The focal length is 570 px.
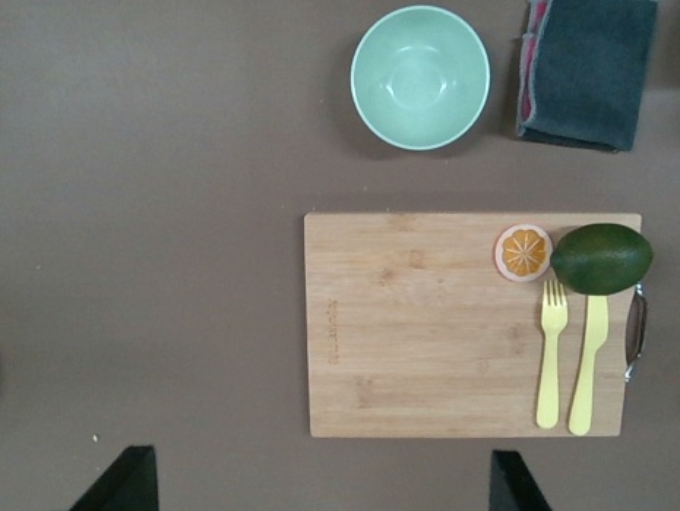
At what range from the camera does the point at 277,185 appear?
0.57 m

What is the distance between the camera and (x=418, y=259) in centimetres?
56.0

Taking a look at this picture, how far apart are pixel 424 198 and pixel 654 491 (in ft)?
1.36

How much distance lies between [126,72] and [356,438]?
44.3cm

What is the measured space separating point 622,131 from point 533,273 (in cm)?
15.6

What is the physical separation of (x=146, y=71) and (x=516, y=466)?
20.91 inches

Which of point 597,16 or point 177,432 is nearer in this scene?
point 597,16

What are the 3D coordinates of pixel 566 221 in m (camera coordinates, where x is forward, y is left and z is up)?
(0.544, -0.222, 0.033)

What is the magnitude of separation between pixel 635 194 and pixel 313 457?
436 millimetres

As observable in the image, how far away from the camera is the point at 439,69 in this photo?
1.707 feet

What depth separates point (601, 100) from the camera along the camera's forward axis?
1.680 feet

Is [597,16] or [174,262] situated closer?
[597,16]

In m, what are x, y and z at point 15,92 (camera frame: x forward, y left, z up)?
(0.567, 0.319, 0.160)

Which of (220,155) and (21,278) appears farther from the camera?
(21,278)

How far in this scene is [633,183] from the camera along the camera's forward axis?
545 mm

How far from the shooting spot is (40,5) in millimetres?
550

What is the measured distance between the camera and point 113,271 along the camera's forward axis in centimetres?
59.7

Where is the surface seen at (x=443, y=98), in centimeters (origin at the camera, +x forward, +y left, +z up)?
(52.5, -9.7, 14.6)

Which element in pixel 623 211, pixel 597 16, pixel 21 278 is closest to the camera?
pixel 597 16

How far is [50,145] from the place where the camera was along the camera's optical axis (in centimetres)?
57.5

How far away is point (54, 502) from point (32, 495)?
26 mm

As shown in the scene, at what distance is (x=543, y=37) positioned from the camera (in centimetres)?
50.8

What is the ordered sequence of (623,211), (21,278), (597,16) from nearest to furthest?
(597,16) → (623,211) → (21,278)
